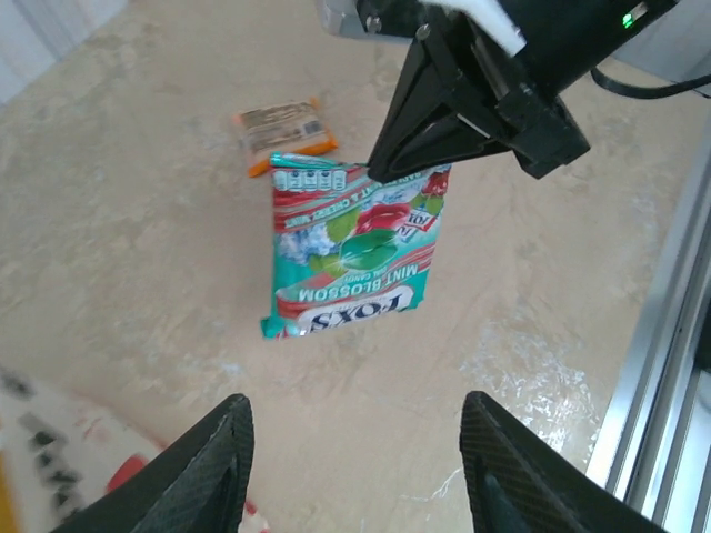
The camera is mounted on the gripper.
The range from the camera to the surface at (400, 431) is 36.6 centimetres.
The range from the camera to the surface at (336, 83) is 51.7 centimetres.
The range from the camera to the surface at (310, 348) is 39.1 centimetres.
